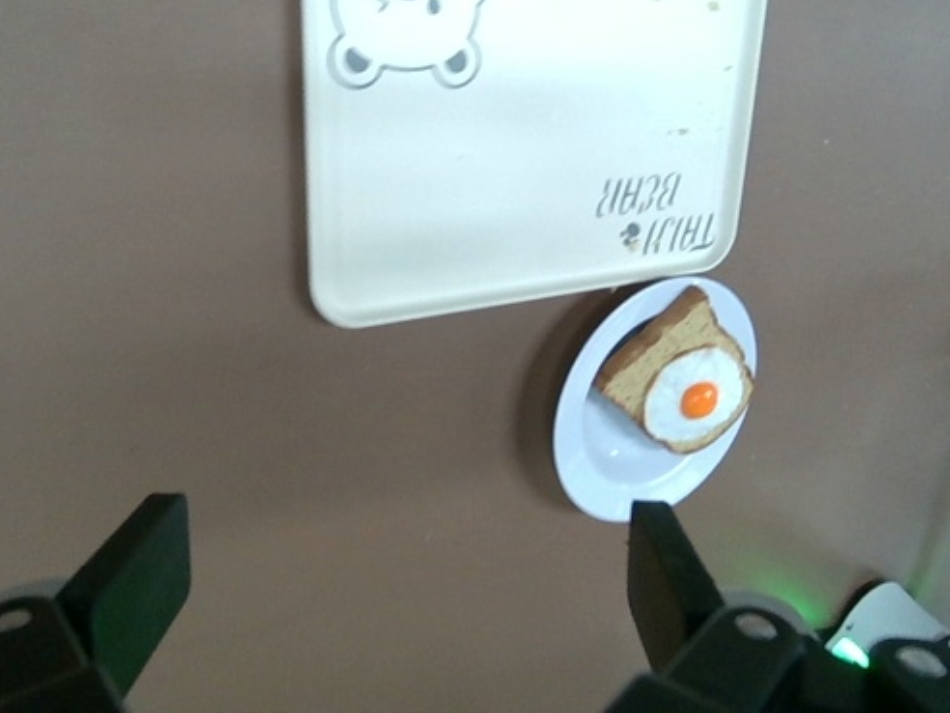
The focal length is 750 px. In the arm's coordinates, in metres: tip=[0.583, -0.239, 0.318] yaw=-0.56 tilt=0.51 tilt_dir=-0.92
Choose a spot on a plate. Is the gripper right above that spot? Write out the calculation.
Plate: at (531, 84)
Where the gripper would land: (183, 243)
Error right in the image ~ 0.241 m
Error up in the image ~ 0.084 m
Image right, in the arm's axes = (cos(yaw), sin(yaw)) = (cos(-0.56), sin(-0.56)) = (0.847, -0.531)
Image up, in the arm's axes = (-sin(yaw), cos(yaw)) = (0.531, 0.847)
Move = error right * image right + error up * image up = 0.241 * (0.847, -0.531) + 0.084 * (0.531, 0.847) = (0.249, -0.057) m
Target = tip + move = (0.583, -0.239) + (0.249, -0.057) = (0.832, -0.296) m
Distance to move = sqrt(0.249**2 + (-0.057)**2) = 0.255 m
Lined up (within 0.02 m)? 0.255 >= 0.02, so no
